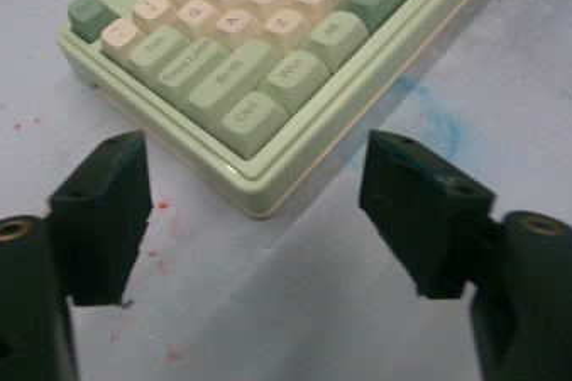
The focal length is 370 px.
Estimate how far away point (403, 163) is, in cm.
8.9
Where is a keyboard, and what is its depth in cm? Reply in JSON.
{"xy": [246, 65], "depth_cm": 13.8}
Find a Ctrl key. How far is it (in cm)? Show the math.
Location: (256, 119)
Edge pixels: (228, 146), (273, 102)
Apparent size = √((273 − 228)² + (146 − 102)²) = 63 px
Physical size ≈ 2.2 cm
Depth = focal length × physical size / apparent size = 370 × 2.2 / 63 = 12.9 cm
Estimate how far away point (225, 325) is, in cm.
12.5
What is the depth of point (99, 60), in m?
0.17
